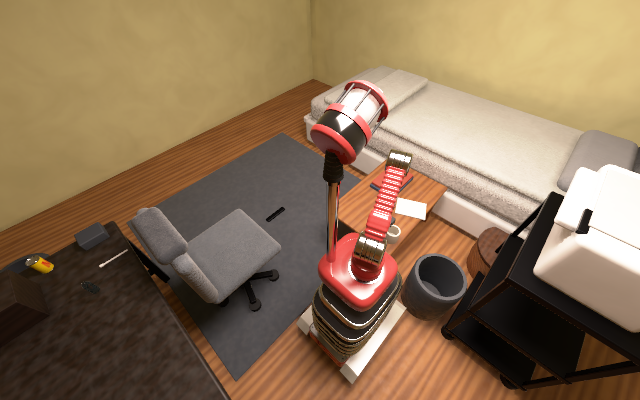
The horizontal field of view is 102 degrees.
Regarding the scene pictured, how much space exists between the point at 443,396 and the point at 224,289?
1.50m

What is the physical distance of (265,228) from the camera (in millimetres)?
2431

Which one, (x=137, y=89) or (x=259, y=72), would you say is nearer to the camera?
(x=137, y=89)

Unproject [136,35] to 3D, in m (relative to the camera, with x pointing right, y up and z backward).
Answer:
(-1.747, 1.566, -2.468)

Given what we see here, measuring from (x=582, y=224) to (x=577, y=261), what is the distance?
0.14 metres

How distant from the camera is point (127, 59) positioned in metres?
2.51

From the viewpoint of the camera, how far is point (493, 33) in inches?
96.47

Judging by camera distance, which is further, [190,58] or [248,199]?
[190,58]

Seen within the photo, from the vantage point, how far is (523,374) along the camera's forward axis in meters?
1.54

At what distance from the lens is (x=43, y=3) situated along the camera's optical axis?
197.6 cm

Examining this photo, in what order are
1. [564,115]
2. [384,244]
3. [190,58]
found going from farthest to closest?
[190,58] > [564,115] > [384,244]

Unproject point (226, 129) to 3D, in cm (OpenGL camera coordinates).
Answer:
(-127.0, 95.7, -352.1)

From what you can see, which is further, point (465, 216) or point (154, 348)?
point (465, 216)

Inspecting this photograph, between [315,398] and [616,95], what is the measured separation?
3.27 meters

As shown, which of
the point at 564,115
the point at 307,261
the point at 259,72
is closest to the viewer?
the point at 307,261

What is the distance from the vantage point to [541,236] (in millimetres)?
1254

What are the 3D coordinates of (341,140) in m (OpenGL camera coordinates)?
(0.058, 0.159, -0.695)

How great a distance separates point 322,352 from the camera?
177.6cm

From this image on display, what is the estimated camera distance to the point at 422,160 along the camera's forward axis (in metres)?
2.21

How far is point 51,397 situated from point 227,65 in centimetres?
332.8

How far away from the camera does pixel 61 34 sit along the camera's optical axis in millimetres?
2122

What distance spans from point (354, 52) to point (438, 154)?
7.554 feet

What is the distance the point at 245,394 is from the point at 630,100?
3629 mm
